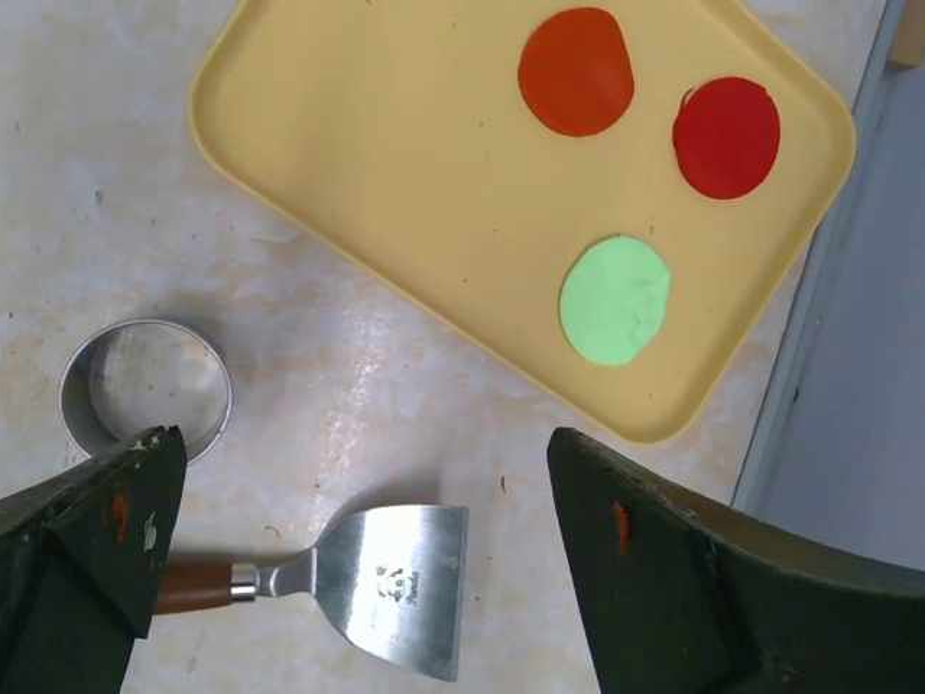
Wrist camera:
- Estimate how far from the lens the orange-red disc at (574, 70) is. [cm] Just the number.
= 31.7
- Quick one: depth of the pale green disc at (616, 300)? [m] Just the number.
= 0.338
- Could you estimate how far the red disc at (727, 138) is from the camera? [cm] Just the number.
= 33.8
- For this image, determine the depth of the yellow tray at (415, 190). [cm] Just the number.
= 31.2
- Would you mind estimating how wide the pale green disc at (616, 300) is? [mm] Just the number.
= 69
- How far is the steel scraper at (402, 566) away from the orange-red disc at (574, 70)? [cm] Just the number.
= 26.6
